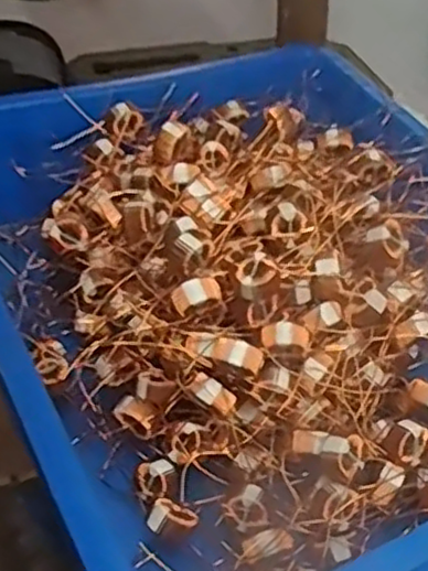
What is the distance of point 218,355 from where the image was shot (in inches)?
14.34

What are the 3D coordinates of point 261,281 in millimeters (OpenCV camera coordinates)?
(25, -1, 373)

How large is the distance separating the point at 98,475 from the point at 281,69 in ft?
1.190

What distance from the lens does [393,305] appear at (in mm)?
390

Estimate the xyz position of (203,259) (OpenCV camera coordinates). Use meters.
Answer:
(-0.004, -0.012, 0.394)

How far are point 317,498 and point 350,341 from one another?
3.52 inches

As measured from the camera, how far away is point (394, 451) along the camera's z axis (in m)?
0.363

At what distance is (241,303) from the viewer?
39.1cm

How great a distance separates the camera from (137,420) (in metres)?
0.393

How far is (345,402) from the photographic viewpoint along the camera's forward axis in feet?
1.296

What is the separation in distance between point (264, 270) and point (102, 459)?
0.466 ft

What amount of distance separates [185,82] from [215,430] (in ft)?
0.958

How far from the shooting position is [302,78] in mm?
612

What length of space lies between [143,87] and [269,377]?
283 mm

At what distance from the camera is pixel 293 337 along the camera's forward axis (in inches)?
14.52

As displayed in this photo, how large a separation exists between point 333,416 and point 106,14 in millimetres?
748

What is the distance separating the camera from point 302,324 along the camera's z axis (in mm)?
386

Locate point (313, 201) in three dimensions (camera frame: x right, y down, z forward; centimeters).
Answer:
(5.8, -4.6, 42.8)
